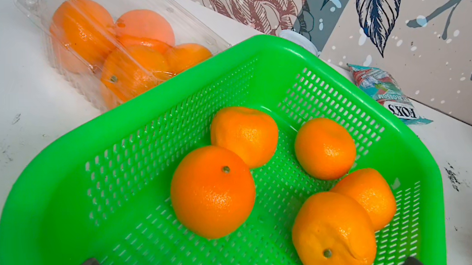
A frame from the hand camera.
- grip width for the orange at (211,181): 7.2 centimeters
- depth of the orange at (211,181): 25.3 centimeters
